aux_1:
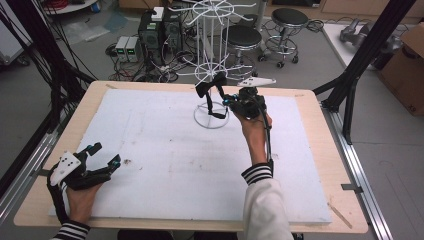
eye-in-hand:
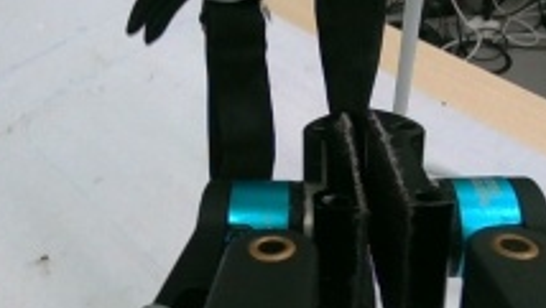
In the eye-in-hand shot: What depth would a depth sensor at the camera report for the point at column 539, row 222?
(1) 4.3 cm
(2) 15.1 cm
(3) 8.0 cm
3
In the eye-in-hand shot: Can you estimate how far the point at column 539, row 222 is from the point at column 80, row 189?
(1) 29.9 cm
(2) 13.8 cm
1
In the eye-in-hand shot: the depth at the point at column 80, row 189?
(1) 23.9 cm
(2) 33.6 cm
2
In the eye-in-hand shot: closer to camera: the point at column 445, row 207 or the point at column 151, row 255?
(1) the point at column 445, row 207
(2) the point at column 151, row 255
1
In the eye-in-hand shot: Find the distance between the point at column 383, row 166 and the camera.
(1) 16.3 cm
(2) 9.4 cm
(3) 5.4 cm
2
